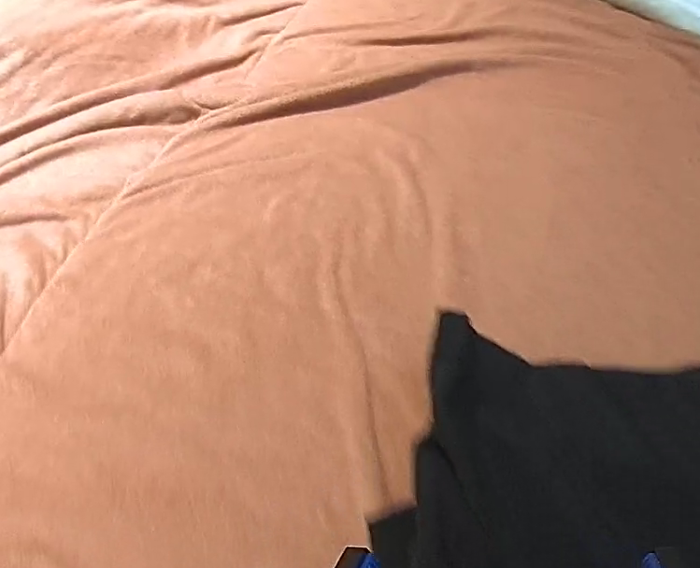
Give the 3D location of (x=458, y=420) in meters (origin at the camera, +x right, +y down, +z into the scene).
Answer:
(0.044, 0.056, 0.225)

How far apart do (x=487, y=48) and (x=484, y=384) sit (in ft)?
1.276

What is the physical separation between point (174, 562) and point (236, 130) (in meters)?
0.290

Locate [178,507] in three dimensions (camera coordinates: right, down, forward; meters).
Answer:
(-0.072, 0.084, 0.211)

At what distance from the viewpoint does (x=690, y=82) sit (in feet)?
1.762

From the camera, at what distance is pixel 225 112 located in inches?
15.95

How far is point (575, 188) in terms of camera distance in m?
0.369

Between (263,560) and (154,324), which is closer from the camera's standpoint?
(263,560)

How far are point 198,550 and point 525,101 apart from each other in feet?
1.336

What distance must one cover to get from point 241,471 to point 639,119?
44.1cm

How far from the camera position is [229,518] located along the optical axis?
208mm

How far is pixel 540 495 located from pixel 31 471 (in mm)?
219

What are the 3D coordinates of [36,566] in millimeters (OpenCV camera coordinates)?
(-137, 101, 189)

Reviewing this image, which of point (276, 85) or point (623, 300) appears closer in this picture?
point (623, 300)

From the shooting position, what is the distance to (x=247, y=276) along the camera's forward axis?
0.298 m

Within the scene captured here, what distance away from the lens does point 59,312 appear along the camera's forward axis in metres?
0.279

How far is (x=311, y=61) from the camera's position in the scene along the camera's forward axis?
46.9cm

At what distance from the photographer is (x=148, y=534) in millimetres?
202

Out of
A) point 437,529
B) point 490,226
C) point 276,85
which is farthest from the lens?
point 276,85

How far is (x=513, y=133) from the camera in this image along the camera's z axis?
0.411 meters

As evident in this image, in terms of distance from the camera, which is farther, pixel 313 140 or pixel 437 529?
pixel 313 140

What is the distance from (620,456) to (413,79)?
348 mm

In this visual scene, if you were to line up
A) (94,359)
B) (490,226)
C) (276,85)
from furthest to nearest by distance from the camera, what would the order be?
(276,85) → (490,226) → (94,359)
